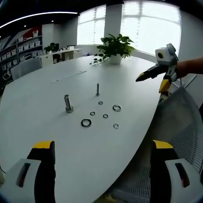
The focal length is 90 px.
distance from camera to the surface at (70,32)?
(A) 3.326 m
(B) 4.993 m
A
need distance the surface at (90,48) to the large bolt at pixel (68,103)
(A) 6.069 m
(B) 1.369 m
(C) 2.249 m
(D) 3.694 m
D
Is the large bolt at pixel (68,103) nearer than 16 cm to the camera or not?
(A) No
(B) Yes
A
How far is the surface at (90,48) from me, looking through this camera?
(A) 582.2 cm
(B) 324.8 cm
B
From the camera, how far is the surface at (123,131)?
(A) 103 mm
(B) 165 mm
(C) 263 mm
C
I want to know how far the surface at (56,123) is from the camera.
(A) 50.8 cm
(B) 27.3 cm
B
